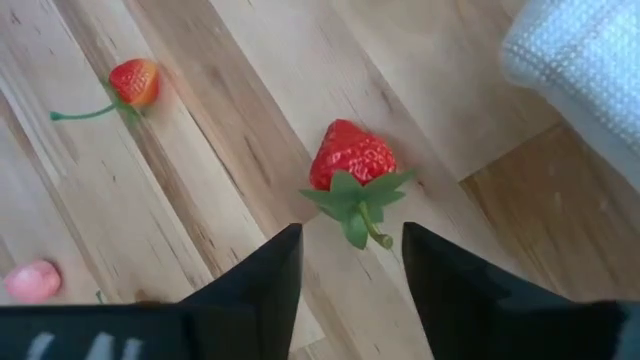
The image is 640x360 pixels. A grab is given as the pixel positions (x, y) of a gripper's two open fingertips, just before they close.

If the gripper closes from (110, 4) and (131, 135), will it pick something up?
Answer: No

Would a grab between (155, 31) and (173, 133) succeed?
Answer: No

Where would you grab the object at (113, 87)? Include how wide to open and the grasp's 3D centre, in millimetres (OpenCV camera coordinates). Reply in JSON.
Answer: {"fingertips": [[148, 43], [149, 126]], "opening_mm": 42, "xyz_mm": [-93, -50, 168]}

